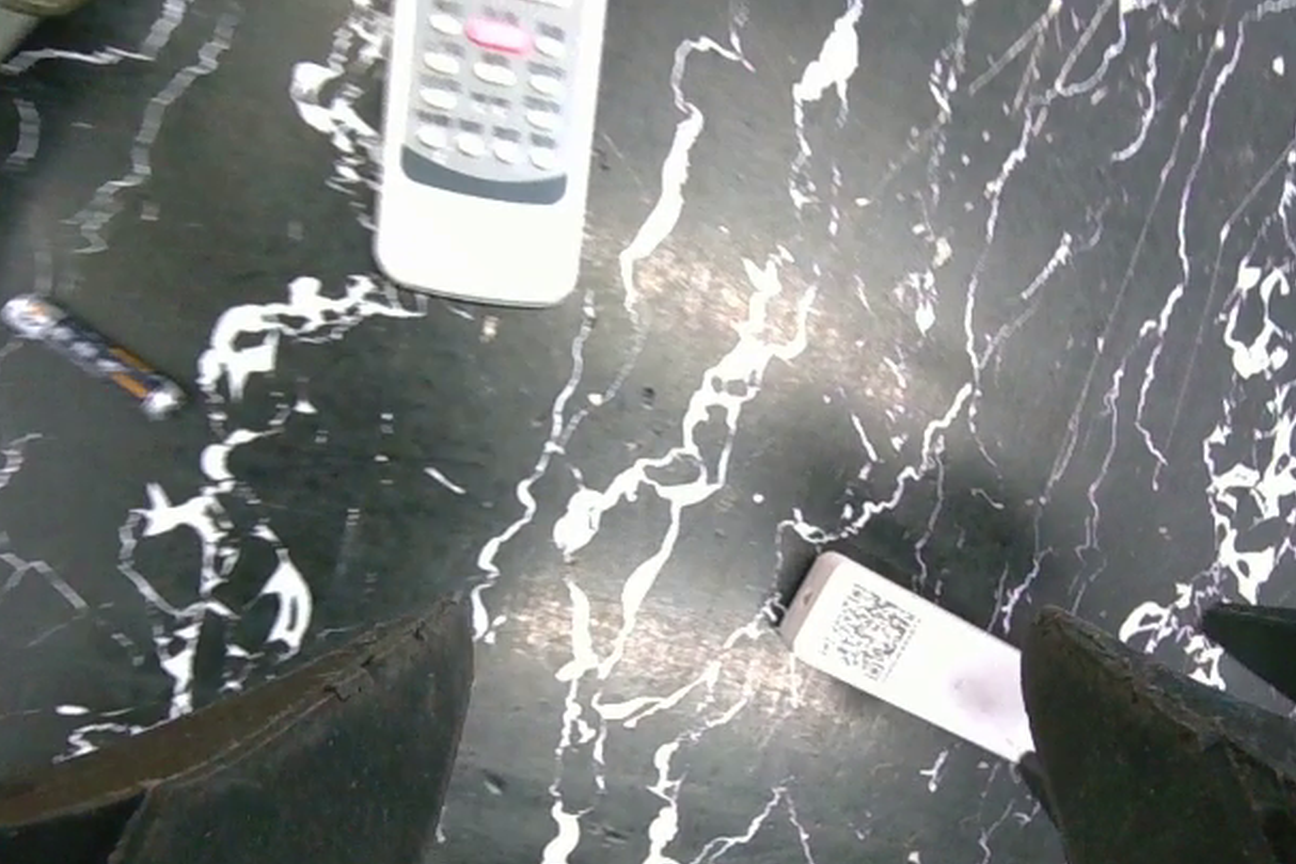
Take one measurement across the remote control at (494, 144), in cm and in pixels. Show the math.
Actual size ≈ 5.4 cm
Opposite edges: (382, 135), (588, 153)
Size in pixels = sqrt((588 - 382)^2 + (153 - 135)^2) = 207 px
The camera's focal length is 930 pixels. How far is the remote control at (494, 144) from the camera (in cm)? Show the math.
Depth = focal length * actual size / size in pixels = 930 * 5.4 / 207 = 24.3 cm
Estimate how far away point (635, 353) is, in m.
0.285
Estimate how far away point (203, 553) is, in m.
0.263
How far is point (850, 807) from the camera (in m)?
0.334
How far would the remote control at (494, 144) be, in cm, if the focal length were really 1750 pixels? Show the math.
Depth = focal length * actual size / size in pixels = 1750 * 5.4 / 207 = 45.7 cm
